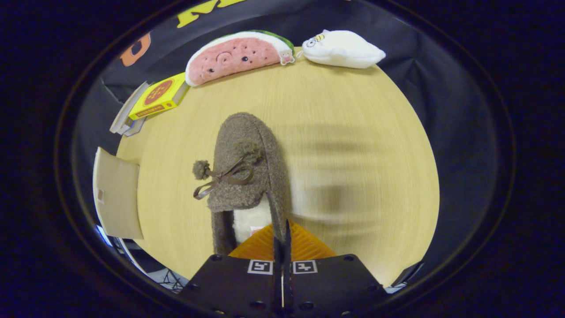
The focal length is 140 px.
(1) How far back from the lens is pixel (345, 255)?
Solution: 6.5 centimeters
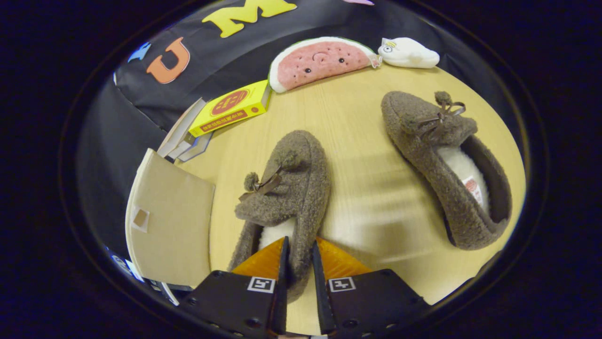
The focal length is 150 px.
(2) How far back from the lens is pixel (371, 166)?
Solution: 18.2 centimeters
